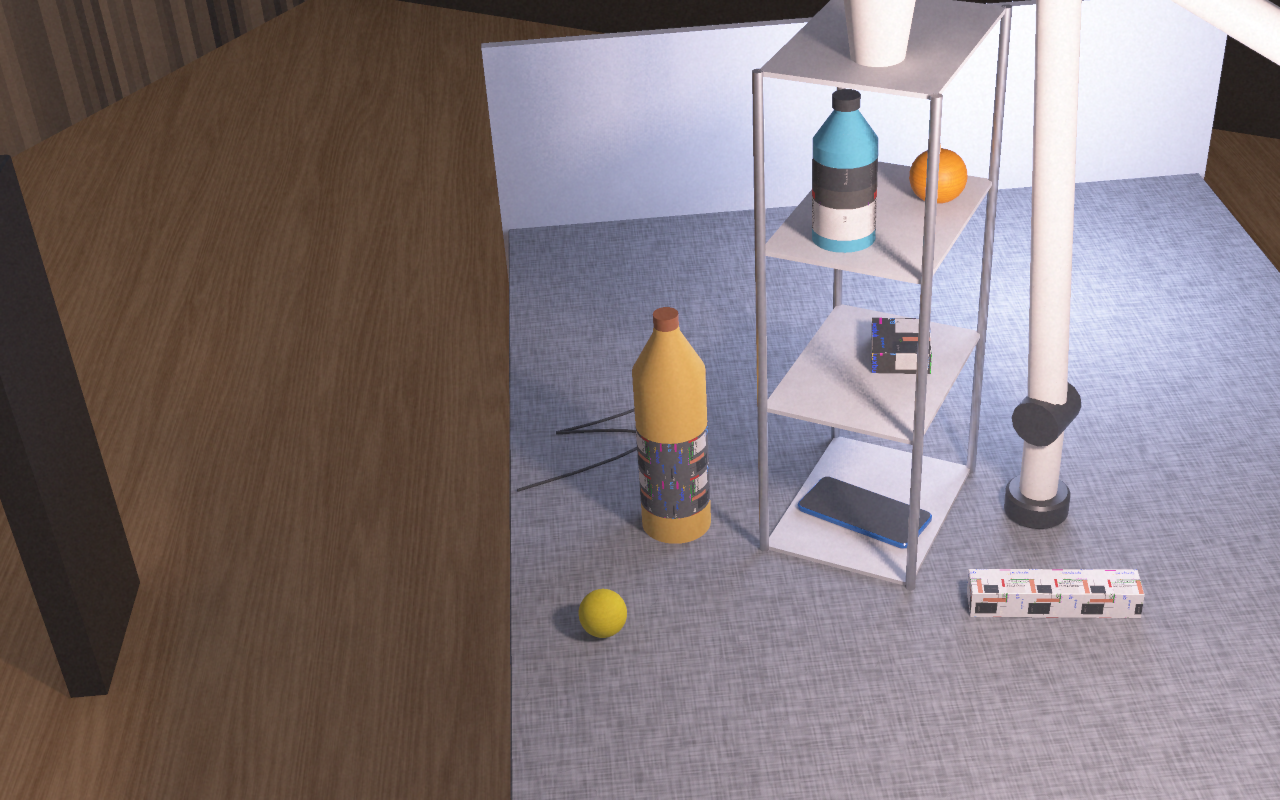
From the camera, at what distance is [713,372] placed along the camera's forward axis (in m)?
2.316

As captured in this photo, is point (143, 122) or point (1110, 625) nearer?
point (1110, 625)

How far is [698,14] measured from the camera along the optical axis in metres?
5.362

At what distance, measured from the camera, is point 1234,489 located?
2.027 metres

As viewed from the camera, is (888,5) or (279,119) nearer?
(888,5)

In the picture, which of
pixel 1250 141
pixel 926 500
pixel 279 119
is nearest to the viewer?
pixel 926 500

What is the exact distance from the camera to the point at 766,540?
1967 millimetres

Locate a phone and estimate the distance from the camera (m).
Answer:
[861,511], 2.009 m

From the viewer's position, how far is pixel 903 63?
1.621 m

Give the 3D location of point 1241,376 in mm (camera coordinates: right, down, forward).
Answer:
(844, -33, 2234)

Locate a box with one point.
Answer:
(1055, 593)

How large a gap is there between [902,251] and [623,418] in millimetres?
622

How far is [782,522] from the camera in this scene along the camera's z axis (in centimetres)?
201.3

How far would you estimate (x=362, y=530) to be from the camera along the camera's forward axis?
10.967 ft

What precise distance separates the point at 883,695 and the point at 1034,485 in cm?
37.1

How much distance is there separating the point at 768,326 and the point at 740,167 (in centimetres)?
39.0

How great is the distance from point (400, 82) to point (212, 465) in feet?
7.018

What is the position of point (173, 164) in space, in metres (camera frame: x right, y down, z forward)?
(-1.433, -0.723, 4.888)

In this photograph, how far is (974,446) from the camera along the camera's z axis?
2.061 m
